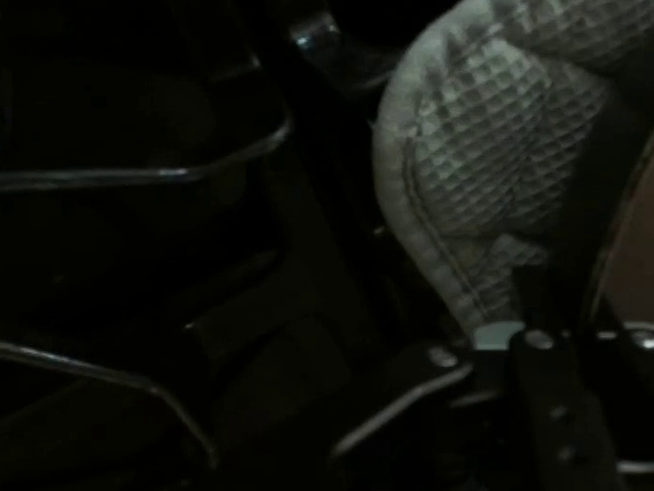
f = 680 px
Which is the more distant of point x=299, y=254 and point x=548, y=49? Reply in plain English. Point x=299, y=254 is the farther one.
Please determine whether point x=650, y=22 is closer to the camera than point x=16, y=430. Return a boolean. true
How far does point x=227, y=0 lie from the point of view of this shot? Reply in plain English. Its depth is about 16.9 centimetres.
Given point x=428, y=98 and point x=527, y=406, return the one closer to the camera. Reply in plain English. Looks like point x=527, y=406.
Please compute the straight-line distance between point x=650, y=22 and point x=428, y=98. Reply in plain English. 6.0 centimetres or so.
